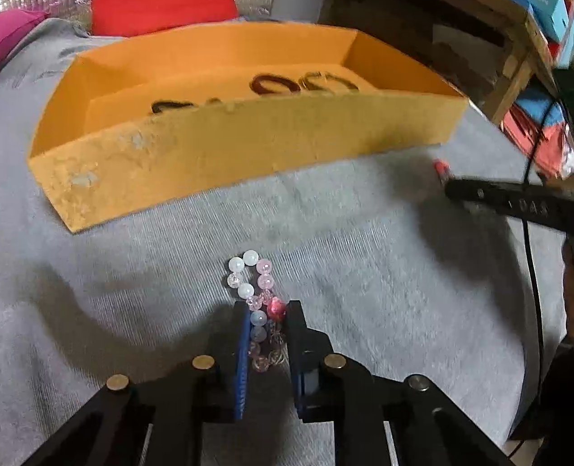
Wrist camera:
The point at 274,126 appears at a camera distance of 15 cm.
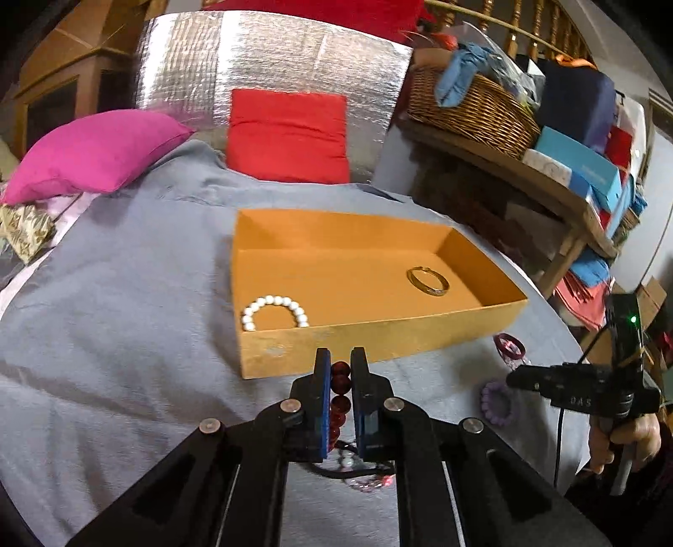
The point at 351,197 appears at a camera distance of 62 cm.
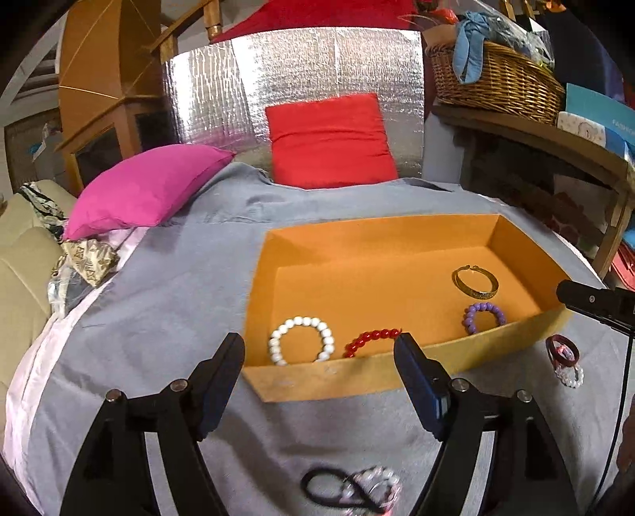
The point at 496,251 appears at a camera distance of 32 cm.
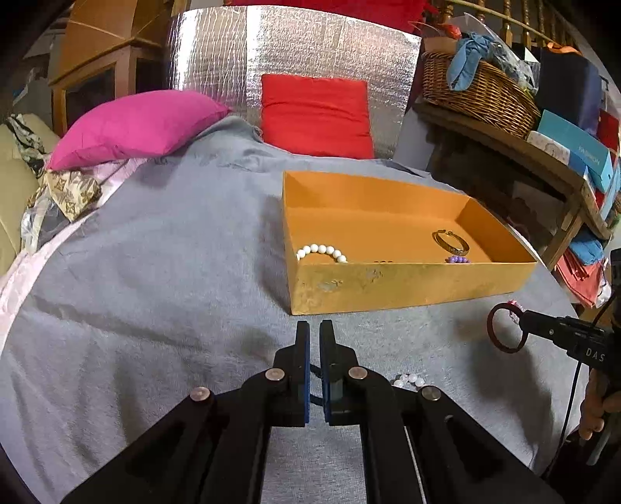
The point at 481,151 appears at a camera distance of 80 cm.
